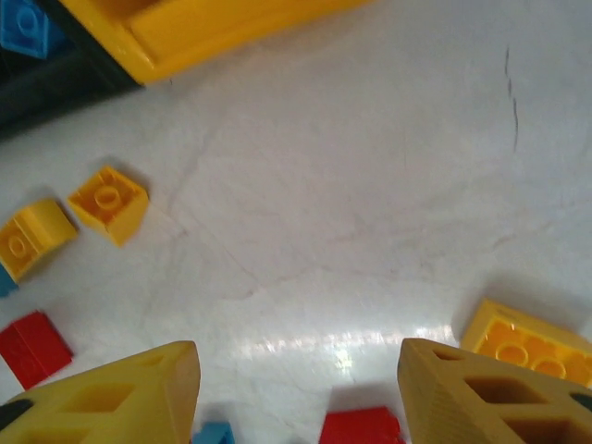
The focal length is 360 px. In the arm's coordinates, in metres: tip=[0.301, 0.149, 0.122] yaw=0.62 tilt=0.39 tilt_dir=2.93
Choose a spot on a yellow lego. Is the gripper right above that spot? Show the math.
Yellow lego: pixel (523, 343)
Spot straight below the gripper: (350, 253)
Offset right in the picture ~ 0.080 m
Offset up in the picture ~ -0.031 m
Picture right, in the arm's axes = (cos(yaw), sin(yaw)) = (cos(0.62), sin(0.62)) = (0.814, 0.581)
Picture up, in the arm's axes = (-sin(yaw), cos(yaw)) = (-0.581, 0.814)
Move = offset right * picture right + offset up * picture up = 0.080 * (0.814, 0.581) + (-0.031) * (-0.581, 0.814) = (0.083, 0.021) m
Goal = tip + move = (0.301, 0.149) + (0.083, 0.021) = (0.384, 0.170) m
Distance to move = sqrt(0.083**2 + 0.021**2) = 0.086 m
Lined up (within 0.02 m)? 0.086 >= 0.02, so no
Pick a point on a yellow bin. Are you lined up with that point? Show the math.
Yellow bin: pixel (204, 28)
Spot straight below the gripper: (350, 253)
Offset right in the picture ~ -0.059 m
Offset up in the picture ~ 0.107 m
Picture right, in the arm's axes = (cos(yaw), sin(yaw)) = (cos(0.62), sin(0.62)) = (0.814, 0.581)
Picture up, in the arm's axes = (-sin(yaw), cos(yaw)) = (-0.581, 0.814)
Move = offset right * picture right + offset up * picture up = -0.059 * (0.814, 0.581) + 0.107 * (-0.581, 0.814) = (-0.110, 0.053) m
Goal = tip + move = (0.301, 0.149) + (-0.110, 0.053) = (0.191, 0.202) m
Distance to move = sqrt((-0.110)**2 + 0.053**2) = 0.122 m
Lined up (within 0.02 m)? 0.122 >= 0.02, so no
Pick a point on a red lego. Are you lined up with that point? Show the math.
Red lego: pixel (361, 428)
Spot straight below the gripper: (350, 253)
Offset right in the picture ~ 0.008 m
Offset up in the picture ~ -0.097 m
Picture right, in the arm's axes = (cos(yaw), sin(yaw)) = (cos(0.62), sin(0.62)) = (0.814, 0.581)
Picture up, in the arm's axes = (-sin(yaw), cos(yaw)) = (-0.581, 0.814)
Move = offset right * picture right + offset up * picture up = 0.008 * (0.814, 0.581) + (-0.097) * (-0.581, 0.814) = (0.063, -0.074) m
Goal = tip + move = (0.301, 0.149) + (0.063, -0.074) = (0.364, 0.075) m
Distance to move = sqrt(0.063**2 + (-0.074)**2) = 0.097 m
Lined up (within 0.02 m)? 0.097 >= 0.02, so no
